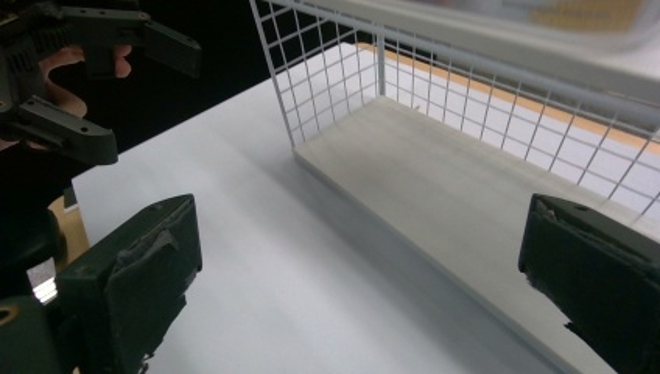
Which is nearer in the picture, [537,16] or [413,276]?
[537,16]

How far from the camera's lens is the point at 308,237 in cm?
33.8

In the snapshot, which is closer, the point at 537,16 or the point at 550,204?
the point at 550,204

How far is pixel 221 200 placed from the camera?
0.393 metres

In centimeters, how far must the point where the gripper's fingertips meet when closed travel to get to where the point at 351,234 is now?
22.4

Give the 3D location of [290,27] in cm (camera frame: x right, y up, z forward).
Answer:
(-8.9, 36.2, 76.7)

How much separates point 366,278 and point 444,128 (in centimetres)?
20.3

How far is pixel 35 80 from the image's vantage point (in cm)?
19.5

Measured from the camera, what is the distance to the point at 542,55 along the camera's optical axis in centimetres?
13.1

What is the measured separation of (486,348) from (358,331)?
3.70 inches

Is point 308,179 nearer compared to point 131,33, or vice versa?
point 131,33

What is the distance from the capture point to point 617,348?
6.7 centimetres

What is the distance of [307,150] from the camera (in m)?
0.407

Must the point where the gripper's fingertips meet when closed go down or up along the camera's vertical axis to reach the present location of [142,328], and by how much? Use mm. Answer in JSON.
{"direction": "down", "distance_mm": 21}

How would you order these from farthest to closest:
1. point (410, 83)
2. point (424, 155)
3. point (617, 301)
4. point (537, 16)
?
point (410, 83) → point (424, 155) → point (537, 16) → point (617, 301)

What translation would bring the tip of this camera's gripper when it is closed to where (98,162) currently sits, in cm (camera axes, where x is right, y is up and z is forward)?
(-12.4, 1.8, 5.5)

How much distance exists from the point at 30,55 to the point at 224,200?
8.91 inches

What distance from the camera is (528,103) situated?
0.446 m

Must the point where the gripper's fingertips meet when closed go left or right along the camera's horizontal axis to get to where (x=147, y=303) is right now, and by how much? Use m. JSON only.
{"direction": "left", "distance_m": 0.045}

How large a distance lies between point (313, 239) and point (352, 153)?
0.371 ft

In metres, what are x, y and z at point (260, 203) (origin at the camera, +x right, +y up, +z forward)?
(-0.077, -0.019, 0.379)

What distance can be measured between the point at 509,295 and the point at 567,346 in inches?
1.76

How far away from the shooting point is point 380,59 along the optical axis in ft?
1.457

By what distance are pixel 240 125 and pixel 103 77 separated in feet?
0.819

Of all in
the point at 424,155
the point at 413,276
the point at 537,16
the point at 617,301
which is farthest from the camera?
the point at 424,155

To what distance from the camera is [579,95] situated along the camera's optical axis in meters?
0.127

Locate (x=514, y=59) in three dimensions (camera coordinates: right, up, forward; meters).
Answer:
(0.077, 0.052, 0.139)
